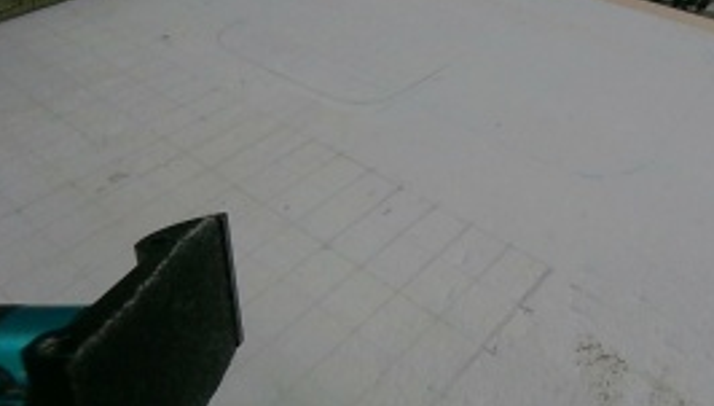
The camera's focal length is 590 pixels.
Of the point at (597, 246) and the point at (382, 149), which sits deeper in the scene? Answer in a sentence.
Of the point at (597, 246) and the point at (382, 149), the more remote from the camera is the point at (382, 149).
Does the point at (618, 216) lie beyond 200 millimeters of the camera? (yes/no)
yes
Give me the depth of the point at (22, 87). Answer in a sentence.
The distance between the lens and the point at (22, 87) is 352 millimeters.
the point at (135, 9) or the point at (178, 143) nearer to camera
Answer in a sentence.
Looking at the point at (135, 9) and the point at (178, 143), the camera sits closer to the point at (178, 143).
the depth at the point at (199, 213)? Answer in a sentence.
Looking through the camera, the point at (199, 213) is about 261 millimeters away.
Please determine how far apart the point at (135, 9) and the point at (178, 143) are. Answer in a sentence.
The distance of the point at (135, 9) from the point at (178, 143) is about 179 millimeters.
